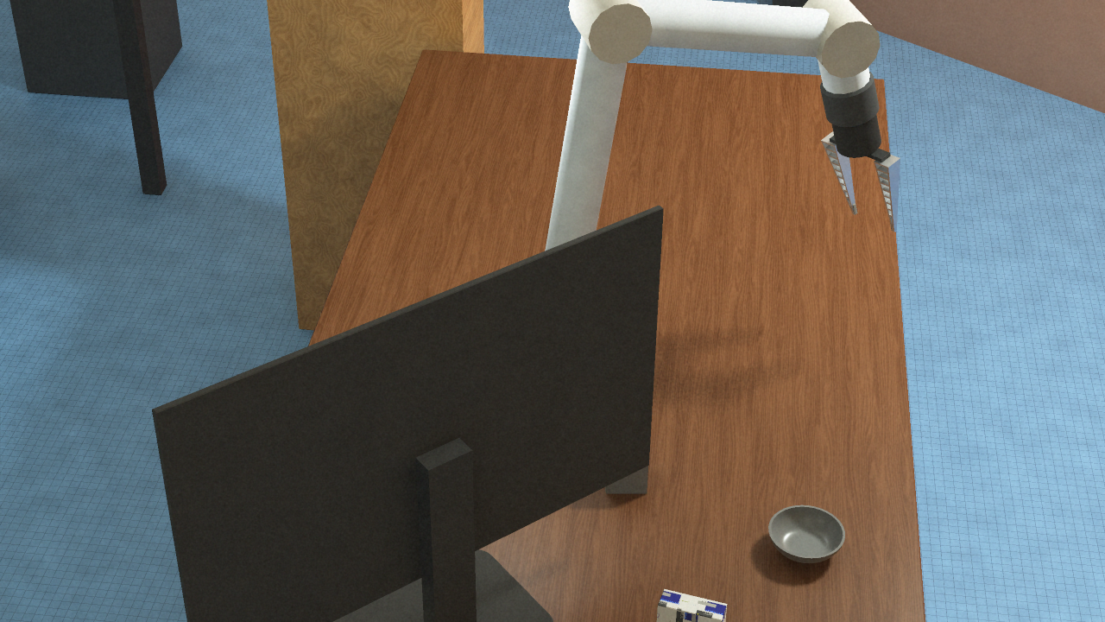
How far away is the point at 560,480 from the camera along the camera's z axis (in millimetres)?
1962

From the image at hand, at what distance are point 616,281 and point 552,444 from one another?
0.208 m

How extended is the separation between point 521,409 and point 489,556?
0.275m

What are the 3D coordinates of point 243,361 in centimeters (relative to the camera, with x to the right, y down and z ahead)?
(-63.4, 10.3, 350.1)

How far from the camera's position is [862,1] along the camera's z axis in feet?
15.452

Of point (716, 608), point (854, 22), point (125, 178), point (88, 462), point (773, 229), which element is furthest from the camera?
point (125, 178)

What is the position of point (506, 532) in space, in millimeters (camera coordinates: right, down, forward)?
(-53, 253, 1949)

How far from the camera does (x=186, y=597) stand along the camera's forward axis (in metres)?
1.690

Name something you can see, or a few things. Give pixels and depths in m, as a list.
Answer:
- bowl [806, 533]: 2.100 m

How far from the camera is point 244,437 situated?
1.631m

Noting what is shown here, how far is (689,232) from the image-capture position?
264.3 cm

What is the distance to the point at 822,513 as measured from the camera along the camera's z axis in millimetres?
2100

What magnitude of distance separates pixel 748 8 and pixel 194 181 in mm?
2251

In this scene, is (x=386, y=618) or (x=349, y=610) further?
(x=386, y=618)

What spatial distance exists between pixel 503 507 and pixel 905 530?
1.733ft

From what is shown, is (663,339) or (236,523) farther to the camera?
(663,339)

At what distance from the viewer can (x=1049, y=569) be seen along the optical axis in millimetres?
3039

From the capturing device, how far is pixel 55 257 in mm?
3798
